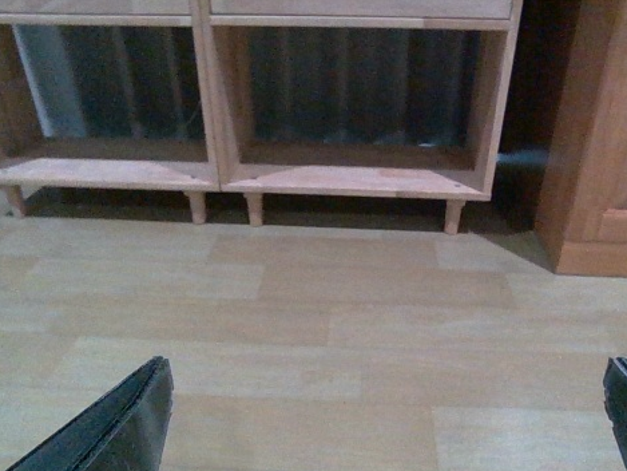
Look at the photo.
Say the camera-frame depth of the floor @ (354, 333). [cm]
91.5 centimetres.
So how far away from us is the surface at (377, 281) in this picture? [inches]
41.0 inches.
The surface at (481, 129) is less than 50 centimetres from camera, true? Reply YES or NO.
NO.
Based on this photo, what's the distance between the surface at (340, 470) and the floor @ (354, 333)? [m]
0.272 metres.
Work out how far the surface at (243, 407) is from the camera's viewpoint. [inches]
30.8 inches.
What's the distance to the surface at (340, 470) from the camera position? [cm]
68.3 centimetres.
